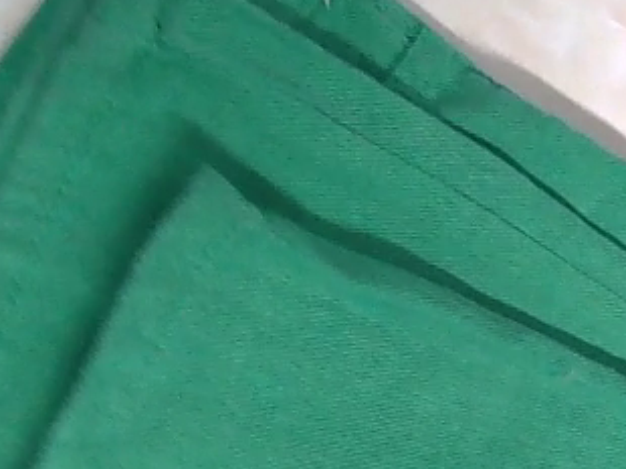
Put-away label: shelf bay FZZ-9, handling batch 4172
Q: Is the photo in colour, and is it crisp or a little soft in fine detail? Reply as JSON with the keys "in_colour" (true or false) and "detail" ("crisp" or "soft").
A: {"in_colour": true, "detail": "soft"}
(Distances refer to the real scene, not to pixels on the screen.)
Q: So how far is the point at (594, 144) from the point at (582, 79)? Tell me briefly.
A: Around 0.9 inches.
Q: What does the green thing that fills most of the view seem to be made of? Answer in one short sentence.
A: It seems to be made of woven cloth.
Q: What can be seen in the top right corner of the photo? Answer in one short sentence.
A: It is a pale, whitish surface.
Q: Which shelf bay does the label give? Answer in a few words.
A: Shelf bay FZZ-9
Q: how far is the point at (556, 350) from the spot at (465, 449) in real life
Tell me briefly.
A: I get 1.8 inches.
